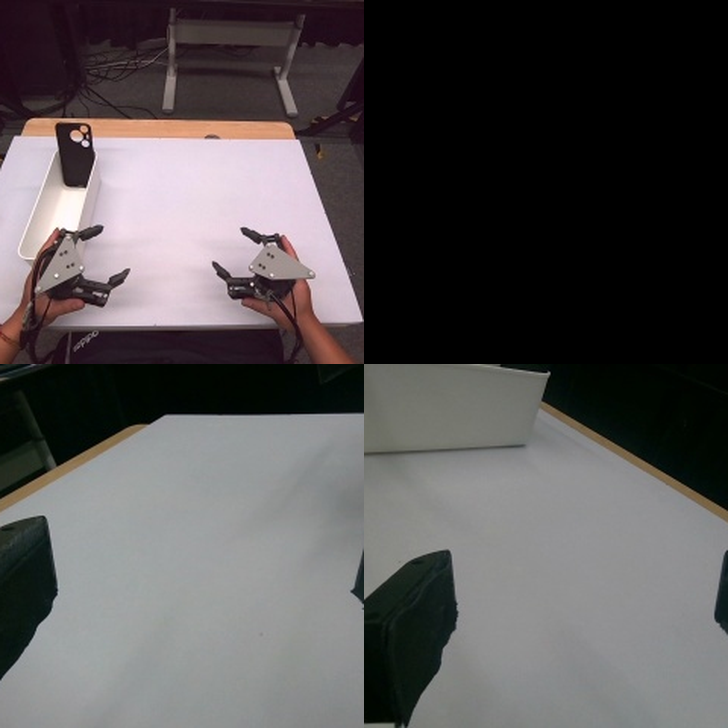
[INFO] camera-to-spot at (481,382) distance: 346 millimetres
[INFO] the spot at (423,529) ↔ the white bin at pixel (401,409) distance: 134 millimetres
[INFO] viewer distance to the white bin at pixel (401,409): 315 millimetres
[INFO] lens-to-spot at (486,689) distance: 175 millimetres
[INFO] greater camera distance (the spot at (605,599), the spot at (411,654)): the spot at (605,599)
